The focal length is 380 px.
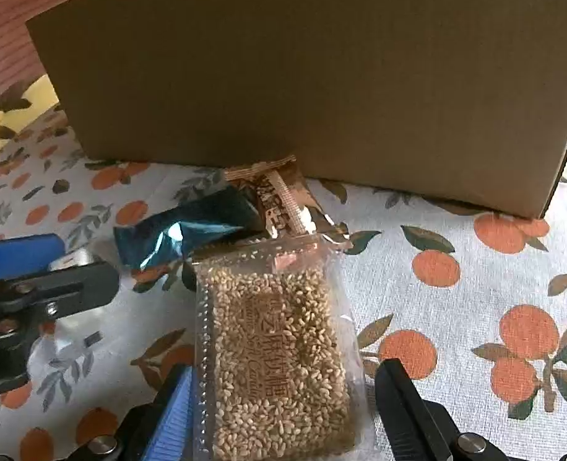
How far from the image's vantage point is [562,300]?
127 millimetres

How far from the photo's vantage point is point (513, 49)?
0.11 m

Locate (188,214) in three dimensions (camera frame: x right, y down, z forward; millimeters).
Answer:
(-45, -8, 177)

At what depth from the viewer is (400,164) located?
0.17 meters

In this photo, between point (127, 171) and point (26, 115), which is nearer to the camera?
point (127, 171)

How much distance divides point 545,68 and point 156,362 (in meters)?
0.19

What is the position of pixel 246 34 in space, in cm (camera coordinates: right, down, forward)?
(-1.6, -8.5, 15.0)

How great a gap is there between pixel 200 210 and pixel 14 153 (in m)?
0.29

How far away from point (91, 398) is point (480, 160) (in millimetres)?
191

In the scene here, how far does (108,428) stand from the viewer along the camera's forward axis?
0.12 metres

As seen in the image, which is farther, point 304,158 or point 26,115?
point 26,115

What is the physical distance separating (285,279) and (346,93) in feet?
0.28

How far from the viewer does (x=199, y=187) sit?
0.21 m

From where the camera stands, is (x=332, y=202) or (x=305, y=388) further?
(x=332, y=202)

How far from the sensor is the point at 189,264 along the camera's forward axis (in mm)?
169

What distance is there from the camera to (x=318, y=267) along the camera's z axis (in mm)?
131

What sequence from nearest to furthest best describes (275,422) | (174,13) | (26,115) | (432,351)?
1. (275,422)
2. (432,351)
3. (174,13)
4. (26,115)

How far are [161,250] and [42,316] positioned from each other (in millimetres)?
64

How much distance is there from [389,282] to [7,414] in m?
0.17

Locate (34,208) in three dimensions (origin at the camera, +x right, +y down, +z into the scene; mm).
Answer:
(-177, -20, 231)

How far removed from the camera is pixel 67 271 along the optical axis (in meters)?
0.13

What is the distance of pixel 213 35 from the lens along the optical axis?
155mm

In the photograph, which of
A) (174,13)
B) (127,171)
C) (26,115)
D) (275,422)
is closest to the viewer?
(275,422)
